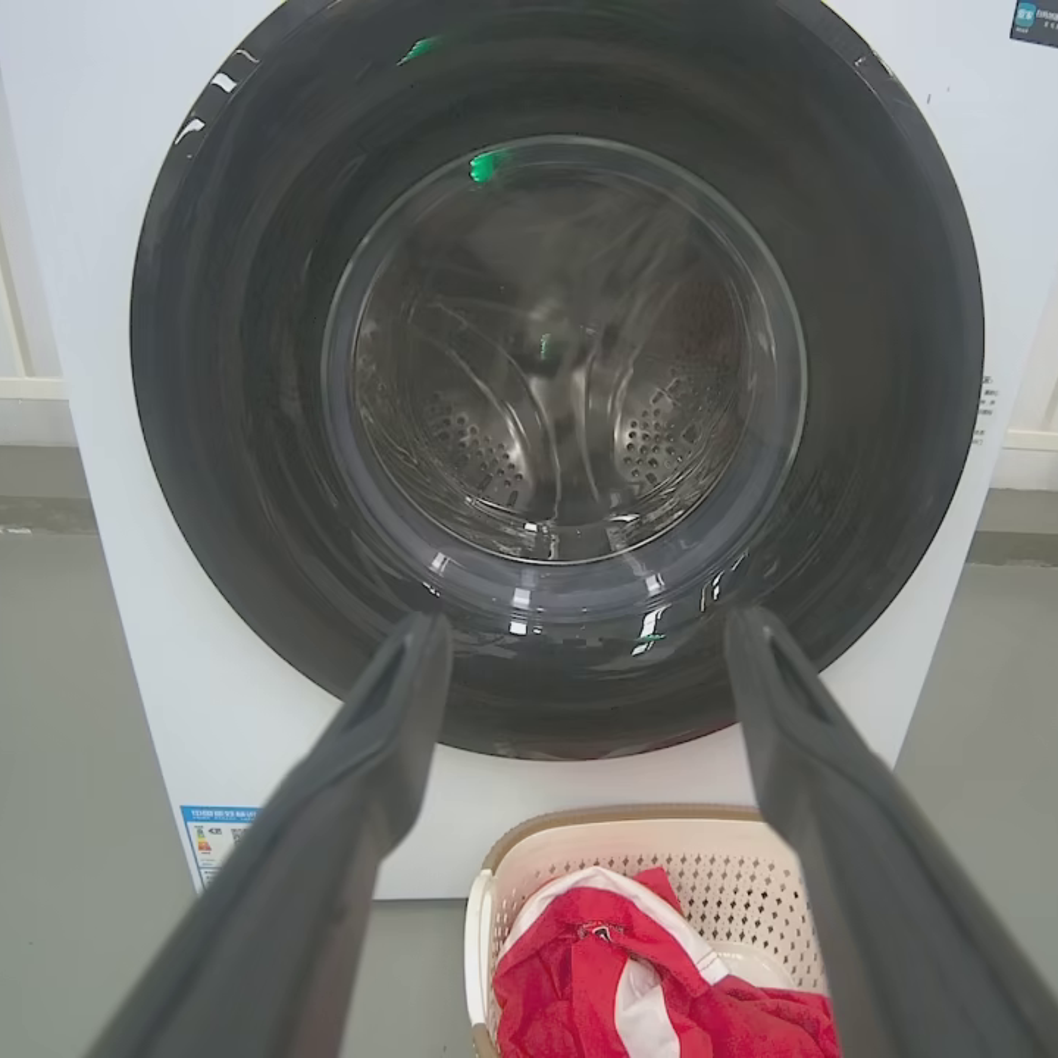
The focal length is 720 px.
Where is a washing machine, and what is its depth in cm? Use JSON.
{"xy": [550, 281], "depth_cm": 45.2}
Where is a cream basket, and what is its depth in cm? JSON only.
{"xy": [733, 869], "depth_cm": 63.2}
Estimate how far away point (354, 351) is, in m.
0.461
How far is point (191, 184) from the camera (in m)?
0.362
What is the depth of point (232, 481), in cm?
43.6
